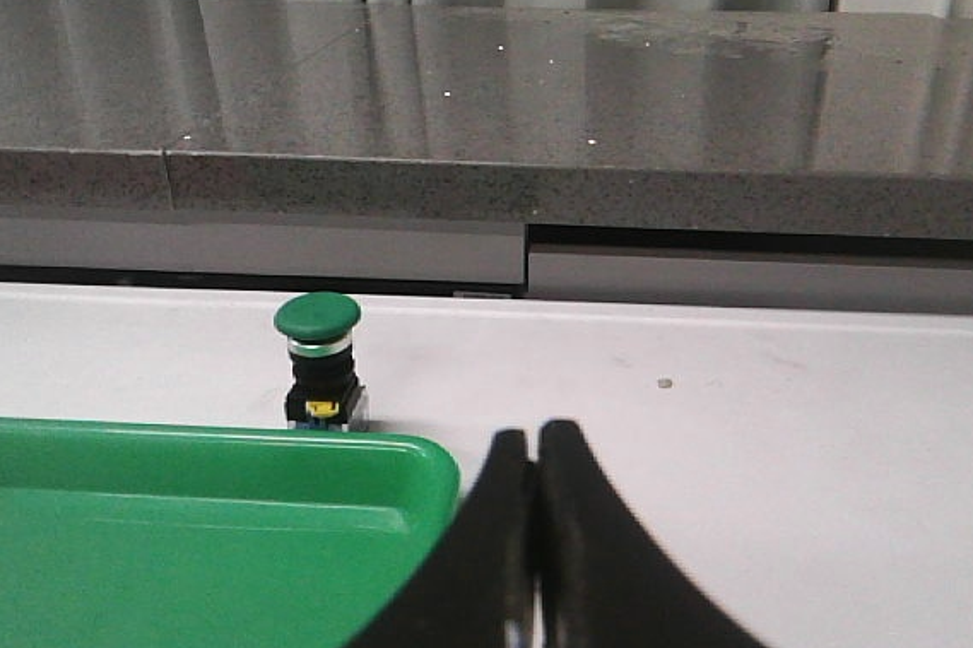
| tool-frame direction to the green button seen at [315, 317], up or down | down |
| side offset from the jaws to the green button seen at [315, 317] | 10.1 cm left |
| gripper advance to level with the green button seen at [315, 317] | 24.9 cm |
